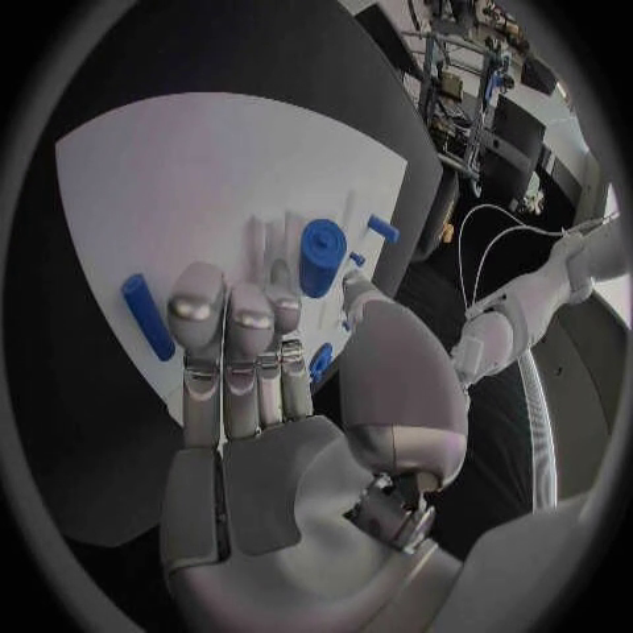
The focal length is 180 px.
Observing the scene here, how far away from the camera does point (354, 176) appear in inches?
6.42

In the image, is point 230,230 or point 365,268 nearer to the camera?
point 230,230

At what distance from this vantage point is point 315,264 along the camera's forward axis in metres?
0.134

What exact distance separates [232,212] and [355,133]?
13.2 cm

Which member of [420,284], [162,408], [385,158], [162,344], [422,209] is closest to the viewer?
[162,344]

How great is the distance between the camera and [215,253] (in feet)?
0.353

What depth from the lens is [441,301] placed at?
171.6cm

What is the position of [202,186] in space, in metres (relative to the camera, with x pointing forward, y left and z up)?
(0.080, 0.062, 0.059)

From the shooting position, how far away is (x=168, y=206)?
7.1cm

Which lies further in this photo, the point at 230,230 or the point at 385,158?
the point at 385,158

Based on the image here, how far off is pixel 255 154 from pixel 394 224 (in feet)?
1.043

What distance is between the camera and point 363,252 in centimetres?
26.5

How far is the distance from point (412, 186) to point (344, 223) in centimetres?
24.3

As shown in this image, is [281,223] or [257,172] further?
[281,223]

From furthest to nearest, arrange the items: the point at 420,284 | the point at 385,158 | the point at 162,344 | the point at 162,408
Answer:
the point at 420,284 → the point at 385,158 → the point at 162,408 → the point at 162,344

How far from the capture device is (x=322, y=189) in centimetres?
14.4

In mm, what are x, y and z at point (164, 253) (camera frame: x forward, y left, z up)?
(81, 86, 29)

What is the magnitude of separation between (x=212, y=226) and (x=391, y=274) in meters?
0.502

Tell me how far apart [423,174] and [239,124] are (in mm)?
432

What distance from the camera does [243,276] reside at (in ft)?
0.441

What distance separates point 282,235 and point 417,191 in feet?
1.257

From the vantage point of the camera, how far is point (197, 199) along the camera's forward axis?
82 mm

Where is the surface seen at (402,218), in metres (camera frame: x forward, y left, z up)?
(0.341, -0.204, 0.173)
